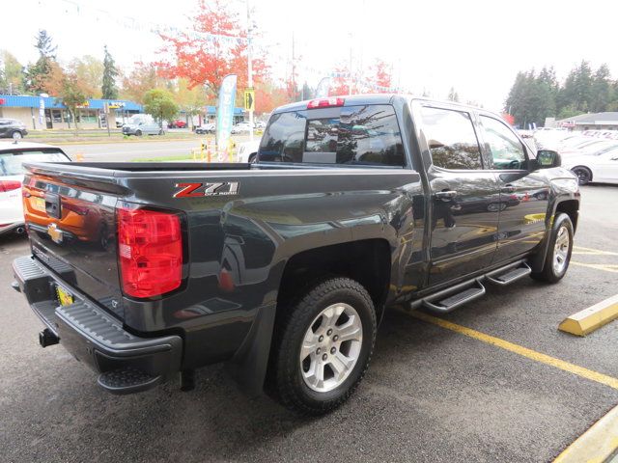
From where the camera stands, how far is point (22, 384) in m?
2.94

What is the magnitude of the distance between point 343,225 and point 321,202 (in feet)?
0.67

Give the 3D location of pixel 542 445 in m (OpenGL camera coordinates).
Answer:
(1.29, -1.18, -2.41)

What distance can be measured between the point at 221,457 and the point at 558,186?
432 cm

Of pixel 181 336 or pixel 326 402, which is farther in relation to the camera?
pixel 326 402

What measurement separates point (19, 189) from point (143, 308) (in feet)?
18.0

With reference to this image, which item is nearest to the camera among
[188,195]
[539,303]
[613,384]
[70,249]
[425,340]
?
[188,195]

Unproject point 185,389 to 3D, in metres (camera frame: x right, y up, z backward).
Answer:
(-0.63, -0.80, -2.22)

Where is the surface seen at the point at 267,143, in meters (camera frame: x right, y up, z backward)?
(-0.39, 0.85, -4.20)

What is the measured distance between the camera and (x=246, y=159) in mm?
14953

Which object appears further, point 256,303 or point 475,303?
point 475,303

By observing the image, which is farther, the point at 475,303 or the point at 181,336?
the point at 475,303

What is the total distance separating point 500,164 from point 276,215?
2798 millimetres

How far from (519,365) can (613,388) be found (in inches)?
22.9

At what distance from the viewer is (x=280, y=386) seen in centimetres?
239

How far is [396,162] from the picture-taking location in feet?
10.2

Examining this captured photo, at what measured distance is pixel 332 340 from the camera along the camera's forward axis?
267 cm

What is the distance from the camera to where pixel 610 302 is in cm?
418

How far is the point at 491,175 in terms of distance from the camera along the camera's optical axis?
3.74 m

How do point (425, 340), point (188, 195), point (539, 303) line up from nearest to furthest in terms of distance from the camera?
point (188, 195) → point (425, 340) → point (539, 303)

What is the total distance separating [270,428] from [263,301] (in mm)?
869

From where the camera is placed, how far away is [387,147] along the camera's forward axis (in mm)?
3174

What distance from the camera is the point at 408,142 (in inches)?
121
